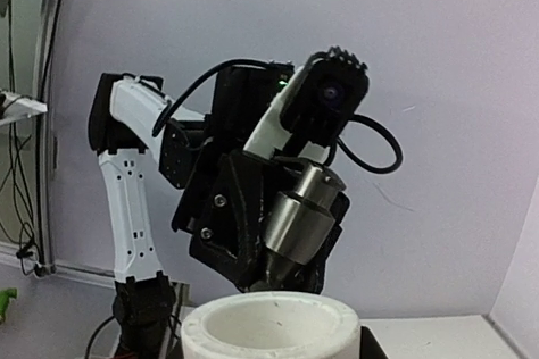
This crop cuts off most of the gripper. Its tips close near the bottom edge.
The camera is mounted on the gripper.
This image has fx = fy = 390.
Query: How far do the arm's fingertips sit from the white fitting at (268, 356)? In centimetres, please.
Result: About 4.0 centimetres
